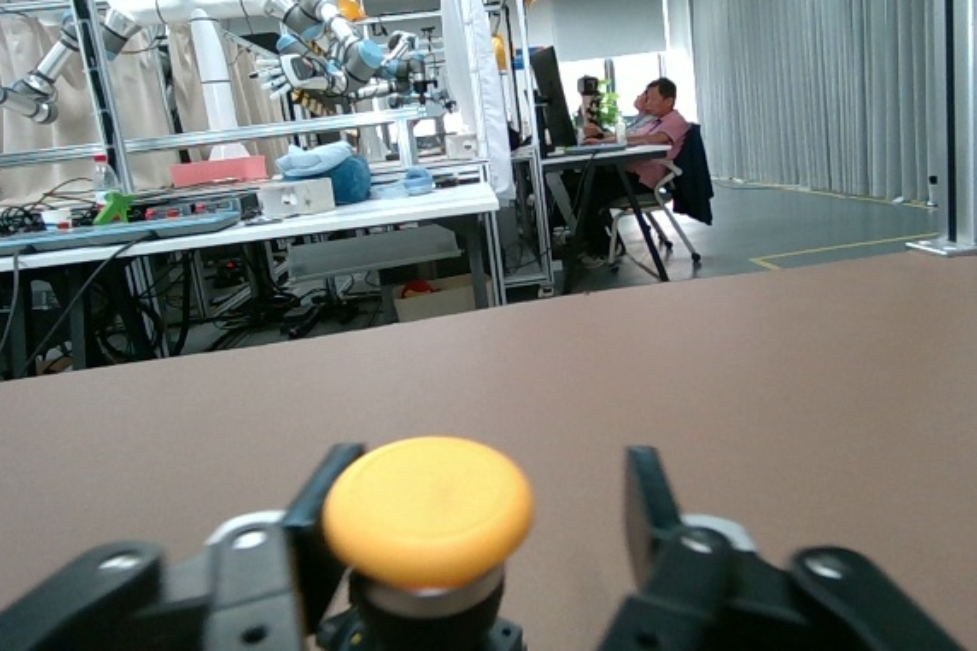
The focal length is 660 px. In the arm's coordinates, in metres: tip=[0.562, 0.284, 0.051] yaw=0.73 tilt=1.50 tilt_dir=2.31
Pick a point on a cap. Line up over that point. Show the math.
Cap: pixel (426, 508)
Going straight down, the gripper lands: below the picture
Gap right in the picture ≈ -0.006 m
Gap up in the picture ≈ -0.044 m, after correcting for the viewing angle (in raw pixels, the point is above the landing spot)
Picture right, in the arm's axes = (cos(yaw), sin(yaw)) = (cos(0.73), sin(0.73)) = (0.745, 0.667)
Picture up, in the arm's axes = (-sin(yaw), cos(yaw)) = (-0.667, 0.745)
Move = gap right × picture right + gap up × picture up = -0.006 × (0.745, 0.667) + (-0.044) × (-0.667, 0.745) = (0.025, -0.037) m
Goal = tip + move = (0.562, 0.284) + (0.025, -0.037) = (0.587, 0.247) m
Length of the move = √(0.025² + (-0.037)²) = 0.045 m
Lined up to begin with (within 0.02 m)? 0.045 ≥ 0.02, so no
